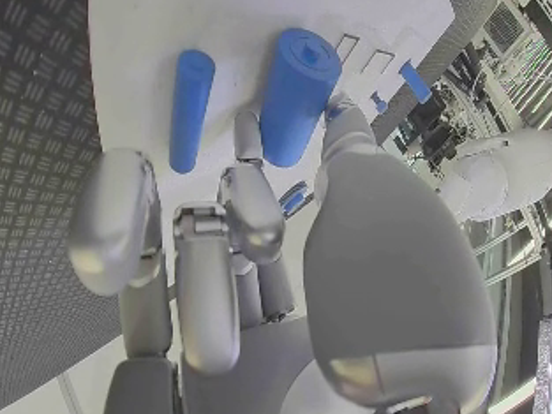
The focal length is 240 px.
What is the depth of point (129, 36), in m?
0.060
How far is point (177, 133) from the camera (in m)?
0.092
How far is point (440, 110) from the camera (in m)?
1.657
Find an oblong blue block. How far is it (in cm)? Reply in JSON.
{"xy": [194, 74], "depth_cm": 7.6}
